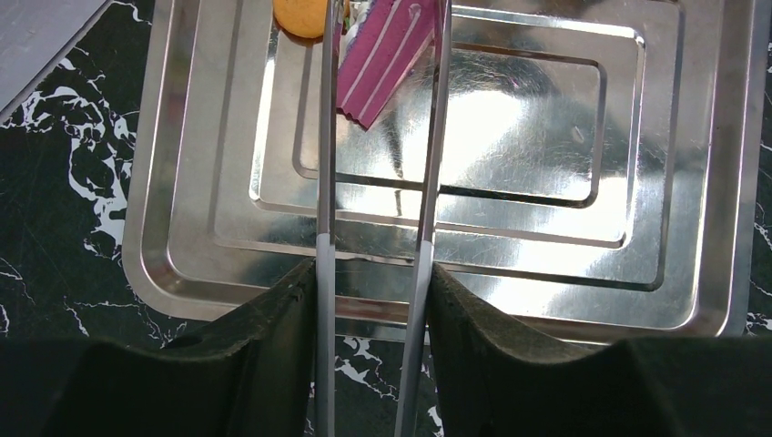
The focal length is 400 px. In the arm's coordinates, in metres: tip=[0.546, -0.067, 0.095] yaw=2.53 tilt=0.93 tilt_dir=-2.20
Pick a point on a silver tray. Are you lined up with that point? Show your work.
Silver tray: pixel (604, 132)
Where the gripper would land if it went straight down: (370, 260)
Offset right in the picture ≈ 0.137 m
Offset up in the picture ≈ 0.076 m
Picture right, in the arm's axes = (cos(yaw), sin(yaw)) = (cos(2.53), sin(2.53)) = (-0.819, 0.574)
Picture up, in the arm's axes = (-sin(yaw), cos(yaw)) = (-0.574, -0.819)
Move = offset right × picture right + offset up × picture up = 0.137 × (-0.819, 0.574) + 0.076 × (-0.574, -0.819) = (-0.156, 0.016) m
Target = tip + move = (0.546, -0.067) + (-0.156, 0.016) = (0.390, -0.051) m
Distance to move = √((-0.156)² + 0.016²) = 0.157 m
Lined up (within 0.02 m)? 0.157 ≥ 0.02, so no
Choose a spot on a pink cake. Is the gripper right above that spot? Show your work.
Pink cake: pixel (395, 34)
Where the gripper would land if it went straight down: (370, 260)
Offset right in the picture ≈ 0.013 m
Offset up in the picture ≈ 0.129 m
Picture right, in the arm's axes = (cos(yaw), sin(yaw)) = (cos(2.53), sin(2.53)) = (-0.819, 0.574)
Picture up, in the arm's axes = (-sin(yaw), cos(yaw)) = (-0.574, -0.819)
Move = offset right × picture right + offset up × picture up = 0.013 × (-0.819, 0.574) + 0.129 × (-0.574, -0.819) = (-0.085, -0.098) m
Target = tip + move = (0.546, -0.067) + (-0.085, -0.098) = (0.461, -0.165) m
Distance to move = √((-0.085)² + (-0.098)²) = 0.130 m
Lined up (within 0.02 m)? 0.130 ≥ 0.02, so no
